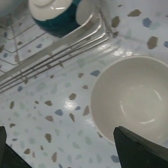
How far left or right should I steer the arm to line up with the upright bowl located at (138, 99)?
(1) right: 119 millimetres
(2) left: 119 millimetres
Answer: (1)
Along the approach direction, how far must the gripper still advance to reach the upright bowl located at (138, 99)?
(1) 441 millimetres
(2) 112 millimetres
(3) 222 millimetres
Answer: (2)
